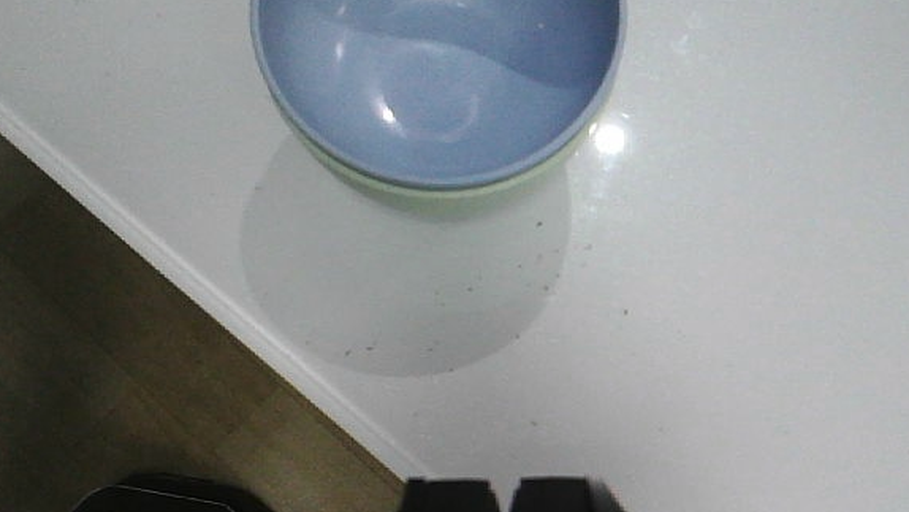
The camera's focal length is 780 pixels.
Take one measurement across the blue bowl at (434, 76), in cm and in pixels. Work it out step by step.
Physical span ≈ 12.3 cm
Opposite edges: (265, 77), (612, 77)
Span in the image = 612 − 265 = 347 px
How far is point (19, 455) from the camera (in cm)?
108.3
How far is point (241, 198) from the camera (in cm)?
33.7
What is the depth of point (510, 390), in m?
0.314
